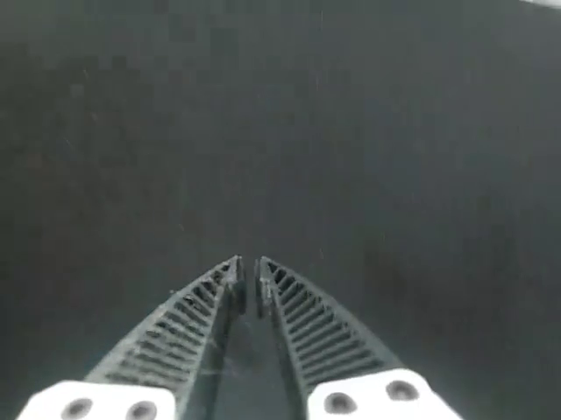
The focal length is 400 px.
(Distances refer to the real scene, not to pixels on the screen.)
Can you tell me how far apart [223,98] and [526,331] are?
0.852ft

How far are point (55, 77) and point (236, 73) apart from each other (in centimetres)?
12.7

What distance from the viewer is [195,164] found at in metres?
0.272

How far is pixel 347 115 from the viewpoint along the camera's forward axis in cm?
29.7

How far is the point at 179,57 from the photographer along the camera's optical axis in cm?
29.7

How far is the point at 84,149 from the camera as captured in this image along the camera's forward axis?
267mm

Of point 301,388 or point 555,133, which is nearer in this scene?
point 301,388

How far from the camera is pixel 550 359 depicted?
257 mm

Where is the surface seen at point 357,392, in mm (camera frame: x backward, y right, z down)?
(-76, 16, 36)

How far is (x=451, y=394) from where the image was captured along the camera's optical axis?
243 mm

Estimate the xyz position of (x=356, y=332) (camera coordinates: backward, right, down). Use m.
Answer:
(-0.095, 0.019, 0.030)

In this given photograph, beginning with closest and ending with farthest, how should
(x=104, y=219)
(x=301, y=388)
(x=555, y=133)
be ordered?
(x=301, y=388) < (x=104, y=219) < (x=555, y=133)

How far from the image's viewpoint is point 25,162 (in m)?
0.260

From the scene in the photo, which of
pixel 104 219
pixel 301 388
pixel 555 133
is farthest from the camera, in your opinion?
pixel 555 133

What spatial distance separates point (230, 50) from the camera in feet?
0.998

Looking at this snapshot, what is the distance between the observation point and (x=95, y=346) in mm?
228

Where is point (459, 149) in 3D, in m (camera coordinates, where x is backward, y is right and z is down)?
(-0.298, 0.137, -0.042)

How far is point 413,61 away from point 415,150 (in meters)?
0.079

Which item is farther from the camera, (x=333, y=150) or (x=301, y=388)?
(x=333, y=150)

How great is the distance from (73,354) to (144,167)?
12.0cm

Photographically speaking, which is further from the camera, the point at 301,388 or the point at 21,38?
the point at 21,38

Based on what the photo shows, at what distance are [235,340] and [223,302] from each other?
0.135 m

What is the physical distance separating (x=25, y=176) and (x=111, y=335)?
0.386ft
